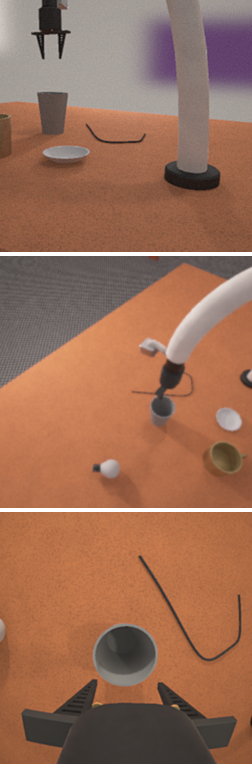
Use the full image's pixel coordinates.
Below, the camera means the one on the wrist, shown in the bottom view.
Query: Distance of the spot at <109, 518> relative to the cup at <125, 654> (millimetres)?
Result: 251 mm
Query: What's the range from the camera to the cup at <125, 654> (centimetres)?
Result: It's roughly 34 cm from the lens.
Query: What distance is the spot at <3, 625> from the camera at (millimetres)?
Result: Looks like 304 mm.
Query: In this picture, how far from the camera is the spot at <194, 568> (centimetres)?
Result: 33 cm.
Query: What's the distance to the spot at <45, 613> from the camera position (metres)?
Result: Close to 0.33 m.
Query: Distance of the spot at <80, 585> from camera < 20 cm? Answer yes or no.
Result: no
